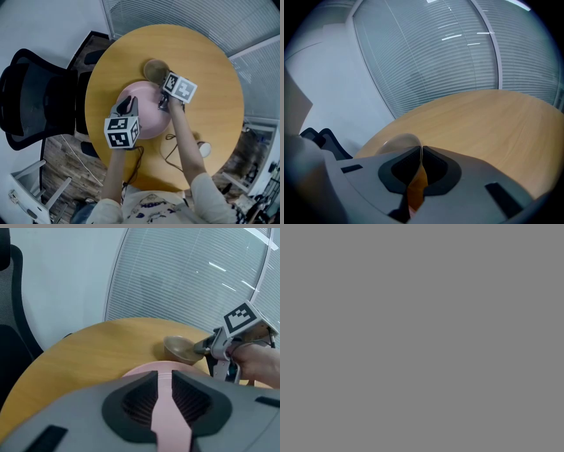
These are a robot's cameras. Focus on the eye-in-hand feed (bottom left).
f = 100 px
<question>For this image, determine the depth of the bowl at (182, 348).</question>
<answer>It's roughly 26.0 centimeters from the lens.</answer>
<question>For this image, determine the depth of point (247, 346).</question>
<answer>It's roughly 10.2 centimeters from the lens.</answer>
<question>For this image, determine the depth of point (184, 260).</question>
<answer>It's roughly 43.2 centimeters from the lens.</answer>
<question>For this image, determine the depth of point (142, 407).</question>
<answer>It's roughly 8.7 centimeters from the lens.</answer>
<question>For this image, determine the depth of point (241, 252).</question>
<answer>It's roughly 23.0 centimeters from the lens.</answer>
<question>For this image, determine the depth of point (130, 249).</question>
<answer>It's roughly 53.3 centimeters from the lens.</answer>
